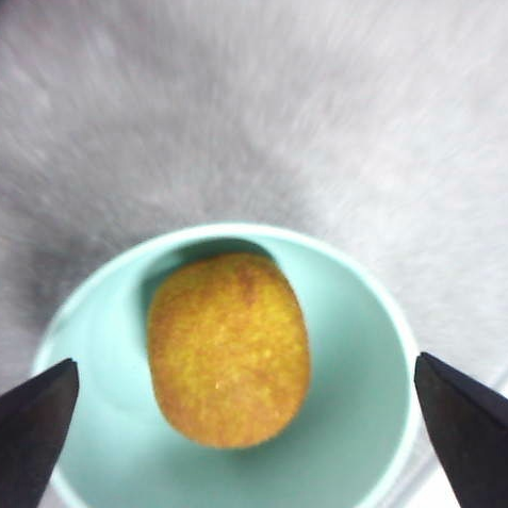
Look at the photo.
Before the grasp: does the golden-brown fruit at (228,351) fit within a 10 centimetres grip aperture? (yes/no)
Answer:
yes
i need the depth for the golden-brown fruit at (228,351)
(in cm)
Answer:
15.6
